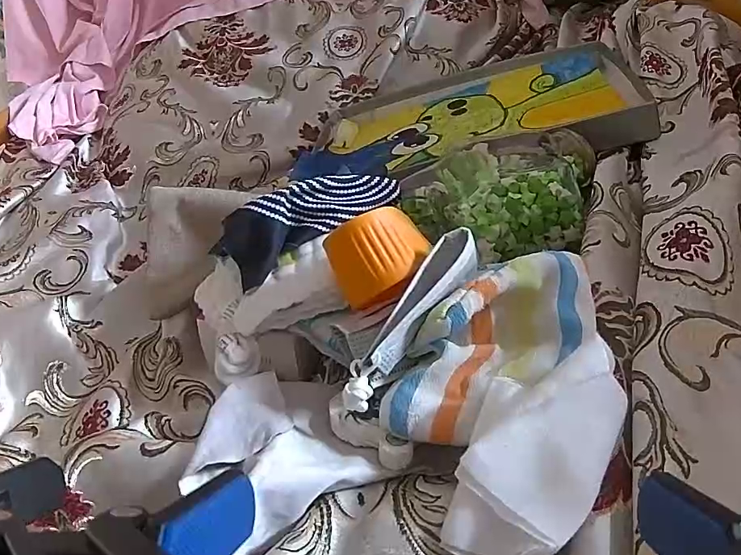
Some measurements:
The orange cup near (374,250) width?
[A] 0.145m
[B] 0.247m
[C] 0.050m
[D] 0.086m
C
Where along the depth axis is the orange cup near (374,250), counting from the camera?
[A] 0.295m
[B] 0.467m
A
